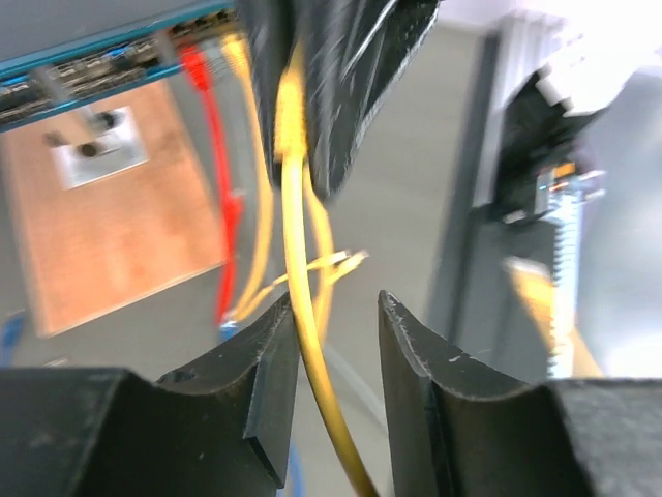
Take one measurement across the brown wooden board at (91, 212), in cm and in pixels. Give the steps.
Actual size ≈ 23.2 cm
Opposite edges: (18, 237), (203, 175)
Size in the image = √((203 - 18)² + (237 - 175)²) = 195 px
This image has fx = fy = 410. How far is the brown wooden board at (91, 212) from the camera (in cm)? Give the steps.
Depth = focal length × actual size / size in the image = 410 × 23.2 / 195 = 48.8 cm
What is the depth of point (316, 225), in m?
0.51
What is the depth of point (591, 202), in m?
0.55
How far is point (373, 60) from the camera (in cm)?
13.3
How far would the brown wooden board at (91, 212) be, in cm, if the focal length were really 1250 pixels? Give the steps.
Depth = focal length × actual size / size in the image = 1250 × 23.2 / 195 = 148.7 cm
